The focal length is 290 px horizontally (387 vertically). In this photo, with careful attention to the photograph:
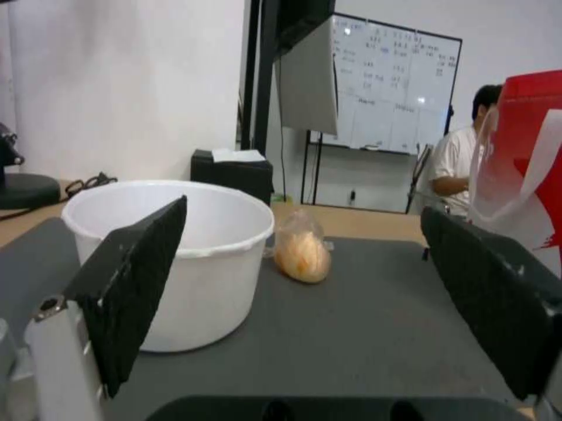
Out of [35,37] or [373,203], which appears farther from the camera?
[373,203]

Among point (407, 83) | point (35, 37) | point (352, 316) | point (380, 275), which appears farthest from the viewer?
point (407, 83)

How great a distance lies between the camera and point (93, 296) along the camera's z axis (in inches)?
2.73

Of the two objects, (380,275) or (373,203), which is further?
(373,203)

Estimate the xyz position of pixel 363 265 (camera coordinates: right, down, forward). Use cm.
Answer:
(15.4, 8.0, 53.3)

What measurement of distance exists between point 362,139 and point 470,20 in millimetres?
1478

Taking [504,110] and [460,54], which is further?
[460,54]

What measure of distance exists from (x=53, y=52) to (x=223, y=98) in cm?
41.4

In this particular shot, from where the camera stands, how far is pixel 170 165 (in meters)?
0.78

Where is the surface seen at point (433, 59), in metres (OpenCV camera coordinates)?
(1.571, -1.170, 2.930)

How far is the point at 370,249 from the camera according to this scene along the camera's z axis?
611mm

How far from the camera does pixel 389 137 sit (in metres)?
3.04

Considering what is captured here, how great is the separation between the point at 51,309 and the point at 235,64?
769mm

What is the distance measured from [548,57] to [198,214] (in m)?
4.39

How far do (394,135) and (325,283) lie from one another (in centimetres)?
291.2

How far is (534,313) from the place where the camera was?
7.4cm

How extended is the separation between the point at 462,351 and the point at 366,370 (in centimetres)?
14.4

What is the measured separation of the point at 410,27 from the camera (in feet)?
9.38

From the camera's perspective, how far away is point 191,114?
30.24 inches

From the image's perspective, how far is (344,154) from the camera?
317.3cm

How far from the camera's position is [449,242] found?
105 mm

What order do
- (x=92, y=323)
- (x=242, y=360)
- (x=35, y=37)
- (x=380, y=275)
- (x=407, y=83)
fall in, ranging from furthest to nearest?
(x=407, y=83) → (x=35, y=37) → (x=380, y=275) → (x=242, y=360) → (x=92, y=323)

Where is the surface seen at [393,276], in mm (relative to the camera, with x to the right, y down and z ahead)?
(200, 91, 507)
